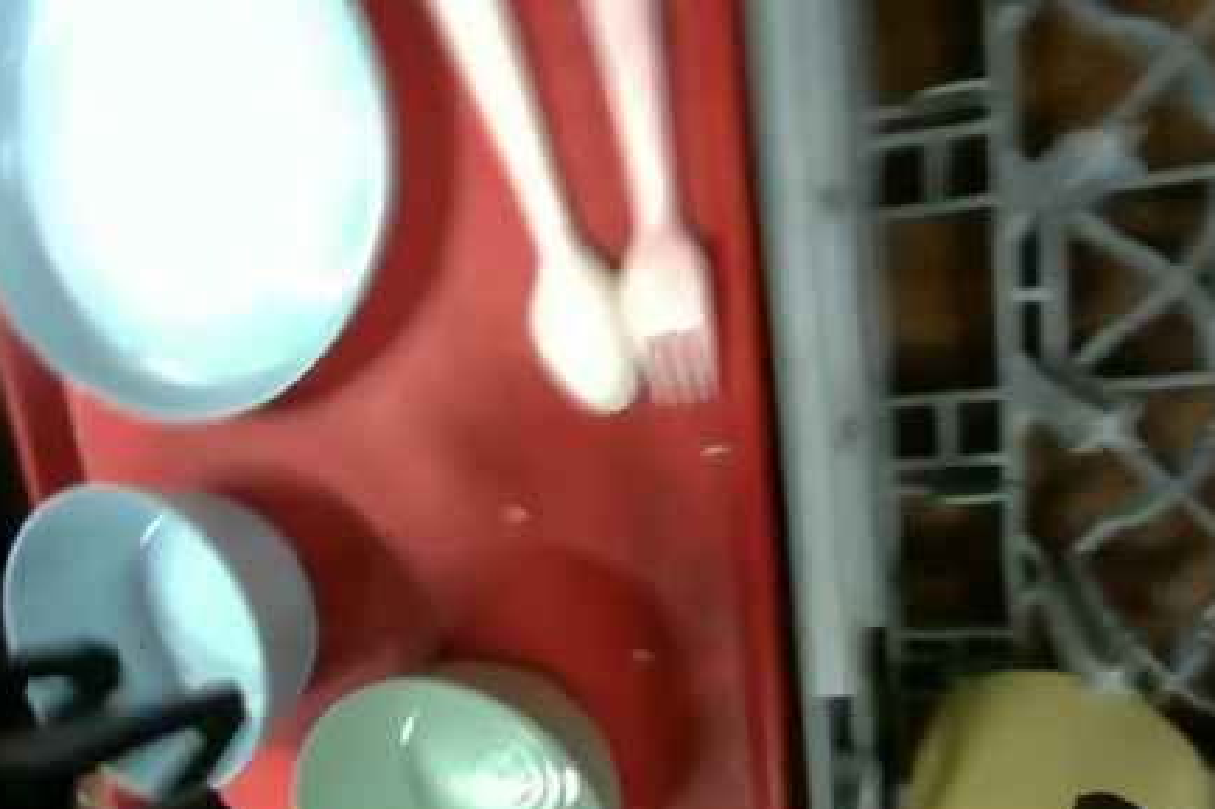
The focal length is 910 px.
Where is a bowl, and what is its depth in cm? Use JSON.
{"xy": [155, 575], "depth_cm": 36.9}
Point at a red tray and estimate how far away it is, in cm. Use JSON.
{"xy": [547, 536], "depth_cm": 31.9}
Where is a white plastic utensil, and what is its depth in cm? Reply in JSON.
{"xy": [578, 323], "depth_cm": 29.0}
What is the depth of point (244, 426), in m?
0.345
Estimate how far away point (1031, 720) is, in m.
0.229
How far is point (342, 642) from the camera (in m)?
0.354
